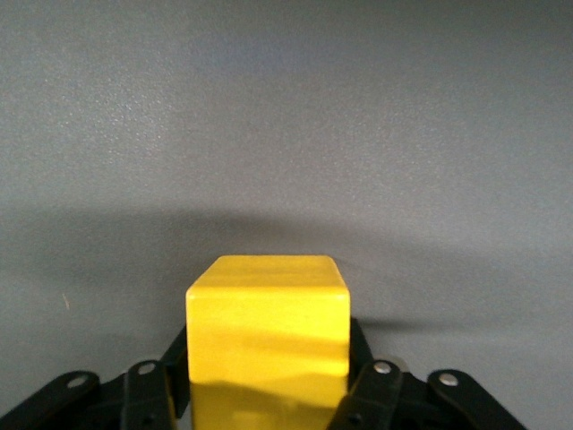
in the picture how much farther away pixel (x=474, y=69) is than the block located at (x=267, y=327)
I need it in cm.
4.2
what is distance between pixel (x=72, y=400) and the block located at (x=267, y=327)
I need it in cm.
5.8
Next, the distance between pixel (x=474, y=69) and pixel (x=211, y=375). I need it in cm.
15.7
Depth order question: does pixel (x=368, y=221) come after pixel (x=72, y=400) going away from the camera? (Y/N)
Y
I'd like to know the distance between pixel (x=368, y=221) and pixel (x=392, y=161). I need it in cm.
2.8
